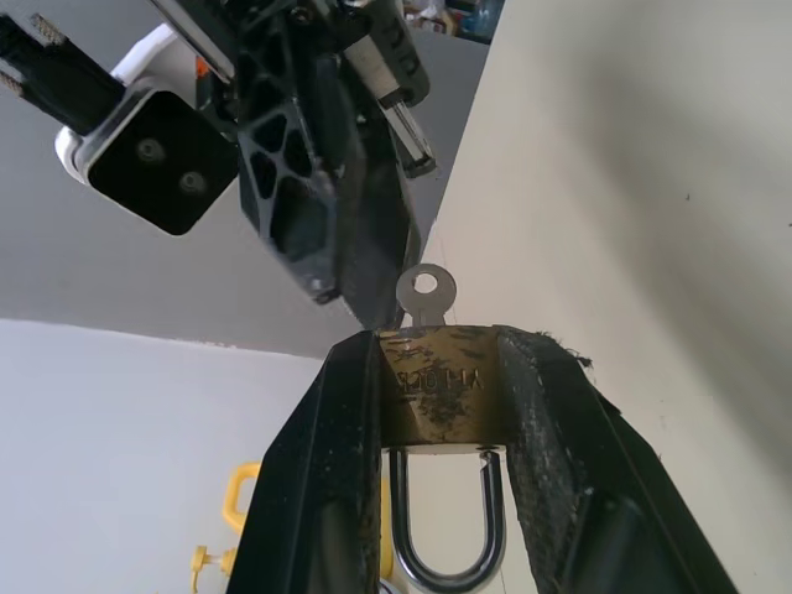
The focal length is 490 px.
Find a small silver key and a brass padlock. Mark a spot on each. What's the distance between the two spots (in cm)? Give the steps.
Small silver key: at (426, 291), depth: about 10.9 cm
Brass padlock: at (436, 397), depth: about 8.6 cm
Gap in the image plane: about 1.9 cm
Depth gap = 10.9 - 8.6 = 2.3 cm
Total distance = sqrt(gap in the image plane^2 + depth gap^2) = sqrt(1.9^2 + 2.3^2) = 3.0 cm
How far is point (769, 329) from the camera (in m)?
0.157
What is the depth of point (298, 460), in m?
0.064
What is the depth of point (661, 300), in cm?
20.6
